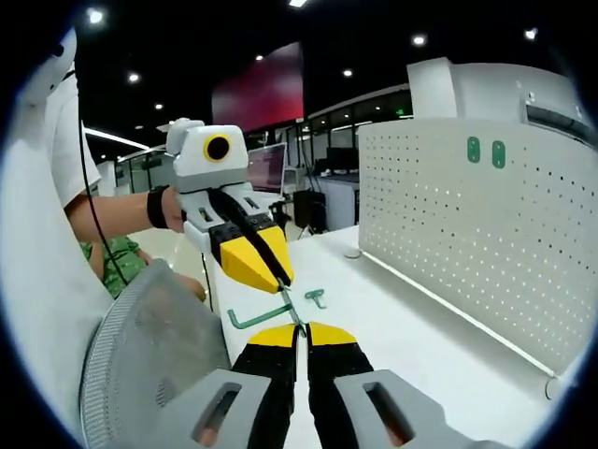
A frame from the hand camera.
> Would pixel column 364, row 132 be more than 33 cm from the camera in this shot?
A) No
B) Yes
B
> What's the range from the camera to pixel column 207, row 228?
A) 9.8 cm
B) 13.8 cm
B
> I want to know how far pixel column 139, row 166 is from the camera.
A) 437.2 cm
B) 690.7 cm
A
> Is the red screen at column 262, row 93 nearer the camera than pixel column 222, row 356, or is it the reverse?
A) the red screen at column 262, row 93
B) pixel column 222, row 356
B
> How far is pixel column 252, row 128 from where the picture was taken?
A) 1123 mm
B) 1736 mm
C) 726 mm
C
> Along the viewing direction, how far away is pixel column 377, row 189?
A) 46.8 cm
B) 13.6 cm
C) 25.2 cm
A
